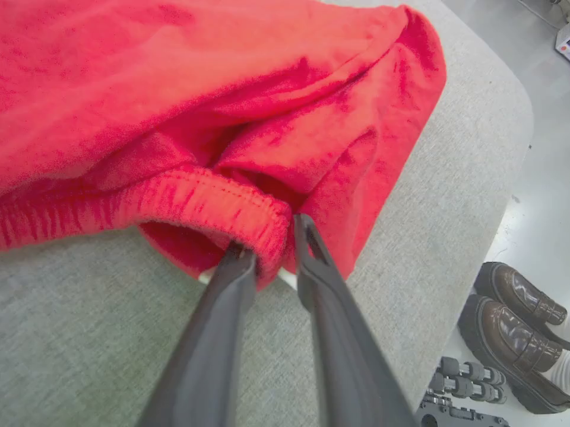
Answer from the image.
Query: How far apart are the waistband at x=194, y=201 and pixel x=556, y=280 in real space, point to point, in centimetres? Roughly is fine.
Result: It comes to 103cm.
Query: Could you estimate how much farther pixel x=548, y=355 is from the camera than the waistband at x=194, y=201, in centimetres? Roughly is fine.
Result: 54cm more distance.
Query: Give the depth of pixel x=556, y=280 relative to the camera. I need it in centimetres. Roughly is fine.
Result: Estimated at 79cm.
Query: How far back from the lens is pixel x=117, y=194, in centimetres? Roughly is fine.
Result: It's about 11cm away.
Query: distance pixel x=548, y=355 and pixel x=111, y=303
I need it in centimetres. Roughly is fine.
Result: I get 87cm.
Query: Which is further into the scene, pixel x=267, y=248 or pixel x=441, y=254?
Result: Pixel x=441, y=254 is deeper.
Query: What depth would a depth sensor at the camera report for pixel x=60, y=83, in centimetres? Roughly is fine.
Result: I'd estimate 11cm.
